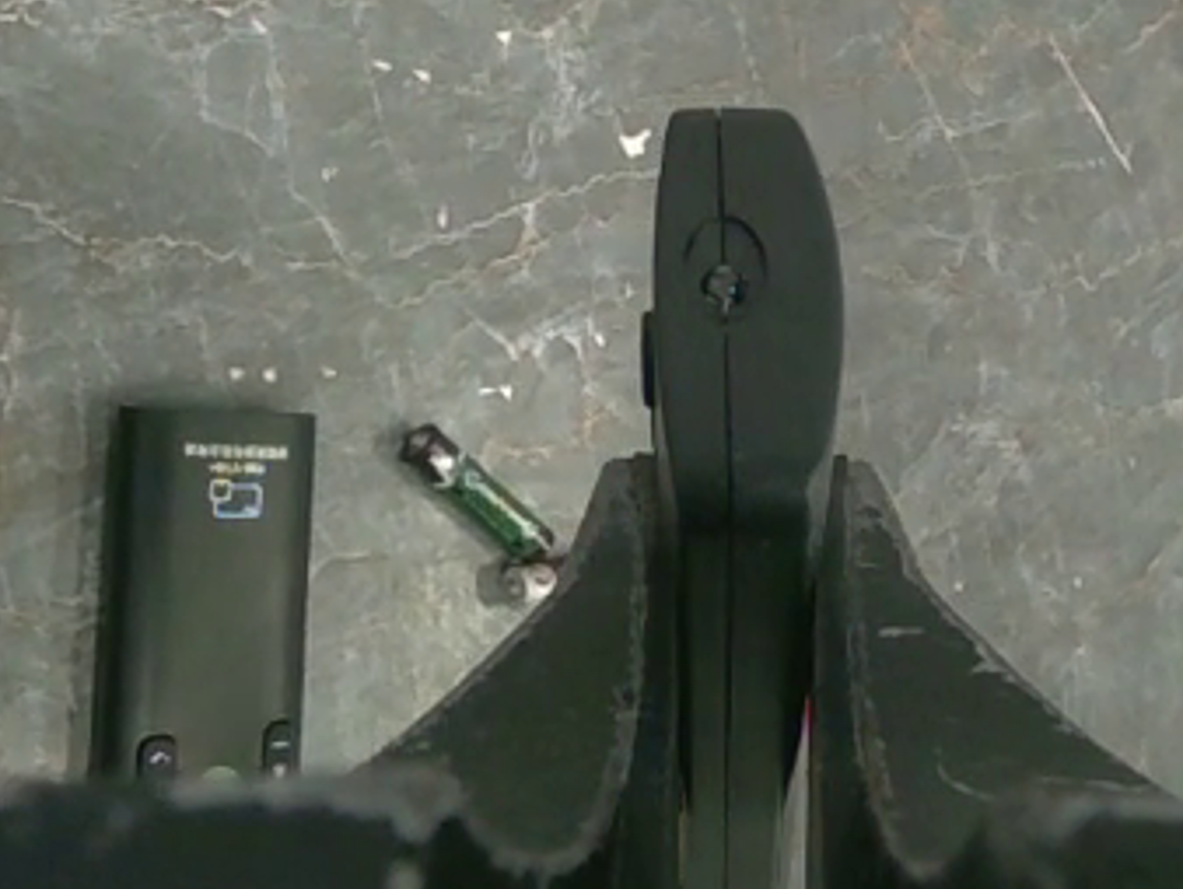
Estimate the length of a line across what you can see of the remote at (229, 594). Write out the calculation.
True size ≈ 3.7 cm
Edge pixels: (105, 589), (305, 598)
Size in the image = √((305 - 105)² + (598 - 589)²) = 200 px
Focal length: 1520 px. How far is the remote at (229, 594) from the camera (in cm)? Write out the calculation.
Depth = focal length · true size / size in the image = 1520 · 3.7 / 200 = 28.1 cm
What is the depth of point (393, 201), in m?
0.34
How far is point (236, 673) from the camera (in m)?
0.29
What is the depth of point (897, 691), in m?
0.09
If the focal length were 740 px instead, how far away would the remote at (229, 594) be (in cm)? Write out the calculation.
Depth = focal length · true size / size in the image = 740 · 3.7 / 200 = 13.7 cm
